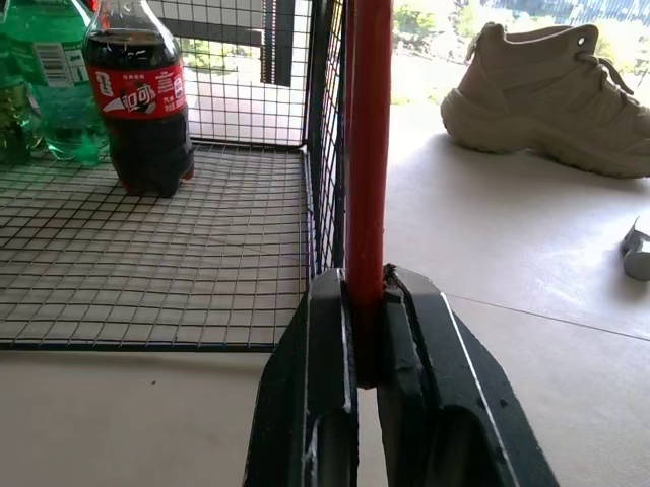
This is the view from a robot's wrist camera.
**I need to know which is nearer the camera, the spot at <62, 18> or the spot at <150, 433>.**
The spot at <150, 433>.

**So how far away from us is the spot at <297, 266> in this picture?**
Around 26.1cm.

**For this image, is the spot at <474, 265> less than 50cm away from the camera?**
Yes.

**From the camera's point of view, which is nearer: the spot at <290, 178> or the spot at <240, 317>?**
The spot at <240, 317>.

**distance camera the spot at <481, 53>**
Around 40.1cm.

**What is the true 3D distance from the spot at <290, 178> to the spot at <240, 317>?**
Around 17.2cm.

